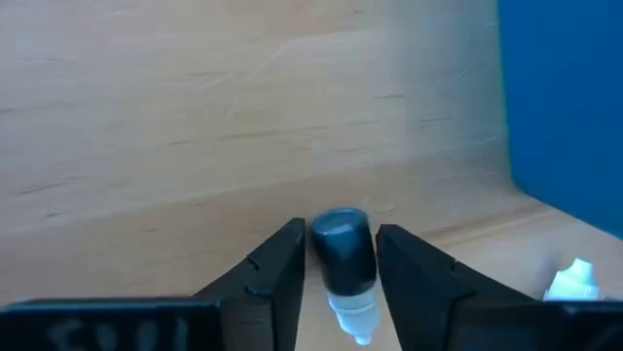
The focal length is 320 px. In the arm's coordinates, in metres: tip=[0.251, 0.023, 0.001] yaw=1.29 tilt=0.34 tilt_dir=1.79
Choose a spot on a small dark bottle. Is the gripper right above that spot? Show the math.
Small dark bottle: at (343, 255)
Spot straight below the gripper: (343, 233)
Offset right in the picture ≈ -0.002 m
Offset up in the picture ≈ -0.006 m
Picture right, in the arm's axes = (cos(yaw), sin(yaw)) = (cos(1.29), sin(1.29)) = (0.277, 0.961)
Picture up, in the arm's axes = (-sin(yaw), cos(yaw)) = (-0.961, 0.277)
Move = offset right × picture right + offset up × picture up = -0.002 × (0.277, 0.961) + (-0.006) × (-0.961, 0.277) = (0.005, -0.004) m
Target = tip + move = (0.251, 0.023) + (0.005, -0.004) = (0.256, 0.019) m
Distance to move = √(0.005² + (-0.004)²) = 0.006 m
Lined up (within 0.02 m)? 0.006 < 0.02, so yes
